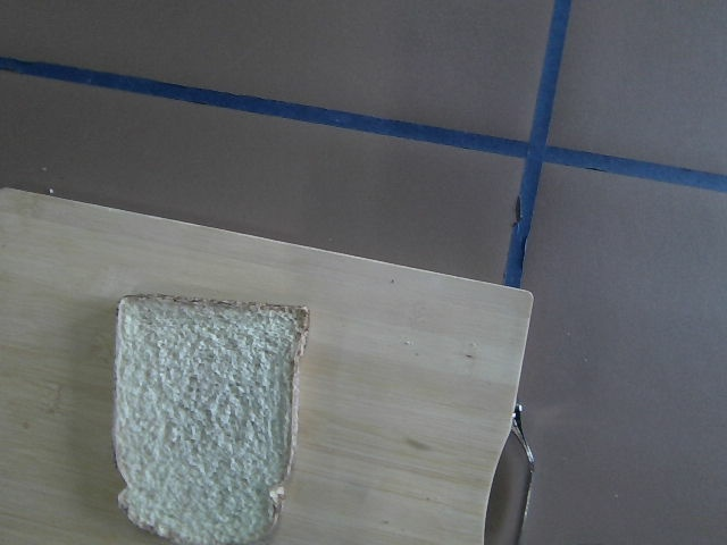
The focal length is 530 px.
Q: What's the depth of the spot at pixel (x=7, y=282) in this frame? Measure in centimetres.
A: I'd say 31.9 centimeters.
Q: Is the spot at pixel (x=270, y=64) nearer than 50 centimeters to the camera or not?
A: yes
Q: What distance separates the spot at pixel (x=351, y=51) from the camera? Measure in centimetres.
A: Around 33.3 centimeters.
